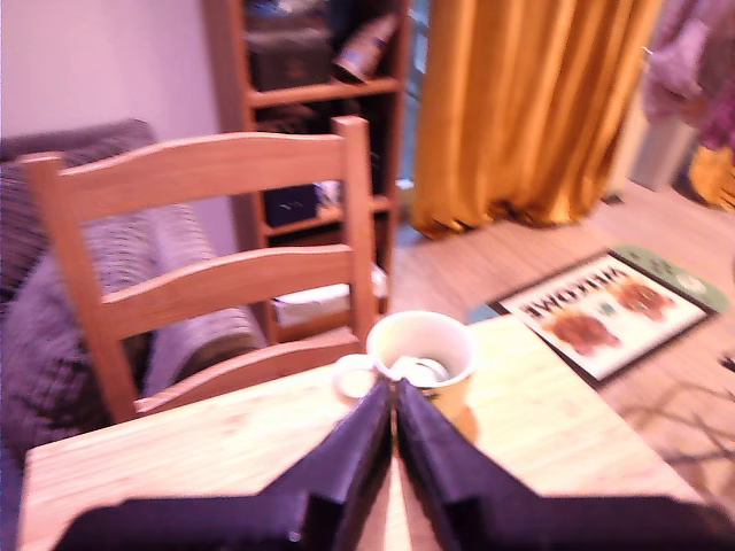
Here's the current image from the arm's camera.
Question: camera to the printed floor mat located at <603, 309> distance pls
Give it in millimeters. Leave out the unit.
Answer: 1731

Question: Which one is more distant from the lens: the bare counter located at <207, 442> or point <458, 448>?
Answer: bare counter located at <207, 442>

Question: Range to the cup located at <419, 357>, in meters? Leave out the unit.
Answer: 0.442

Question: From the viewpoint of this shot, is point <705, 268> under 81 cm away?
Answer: no

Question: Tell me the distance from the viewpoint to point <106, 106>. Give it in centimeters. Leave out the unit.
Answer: 123.6

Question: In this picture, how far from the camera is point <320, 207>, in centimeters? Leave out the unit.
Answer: 138.6

